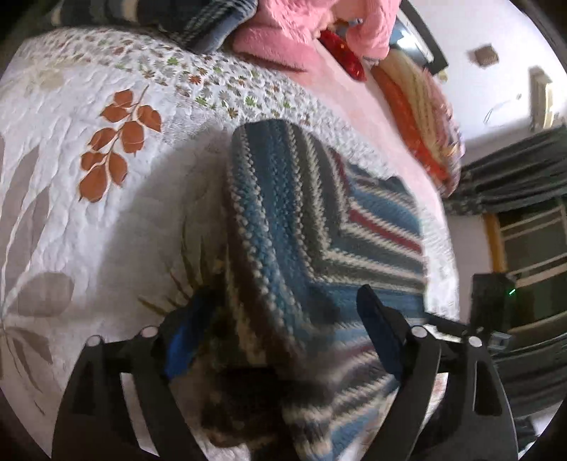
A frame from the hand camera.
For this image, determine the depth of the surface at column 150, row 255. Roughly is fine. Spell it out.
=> Twelve centimetres
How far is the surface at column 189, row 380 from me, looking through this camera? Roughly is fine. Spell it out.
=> Eleven centimetres
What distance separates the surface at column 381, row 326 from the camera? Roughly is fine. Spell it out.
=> Eight centimetres
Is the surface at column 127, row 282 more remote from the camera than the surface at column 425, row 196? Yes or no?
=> No
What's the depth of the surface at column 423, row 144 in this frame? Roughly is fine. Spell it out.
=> Sixty-six centimetres
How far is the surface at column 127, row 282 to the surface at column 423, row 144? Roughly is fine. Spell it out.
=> Ninety-two centimetres
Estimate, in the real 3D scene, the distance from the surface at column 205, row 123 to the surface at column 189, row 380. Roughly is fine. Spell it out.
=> Twenty centimetres
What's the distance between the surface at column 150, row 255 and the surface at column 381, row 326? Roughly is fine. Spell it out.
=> Fourteen centimetres
